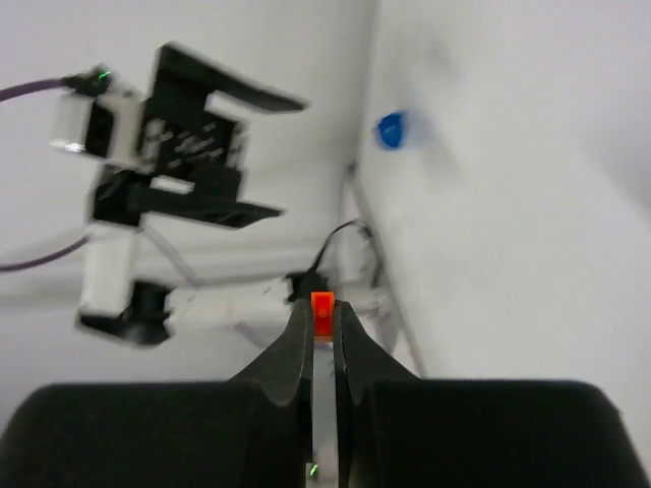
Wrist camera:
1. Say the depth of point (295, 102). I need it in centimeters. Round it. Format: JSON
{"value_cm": 34}
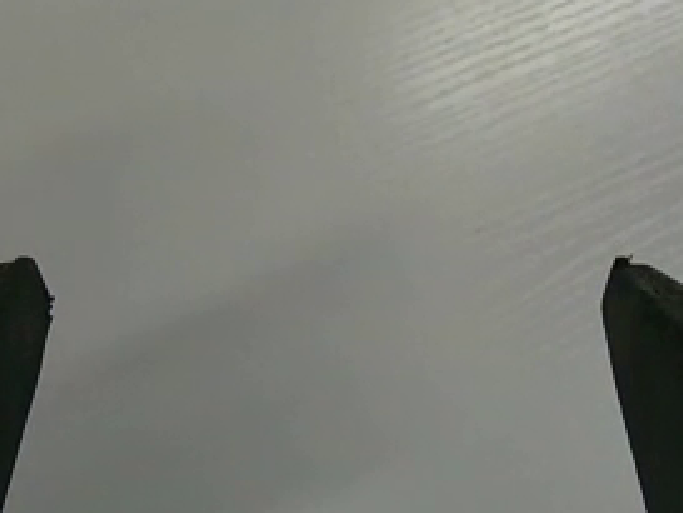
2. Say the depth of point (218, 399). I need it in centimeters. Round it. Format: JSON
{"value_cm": 32}
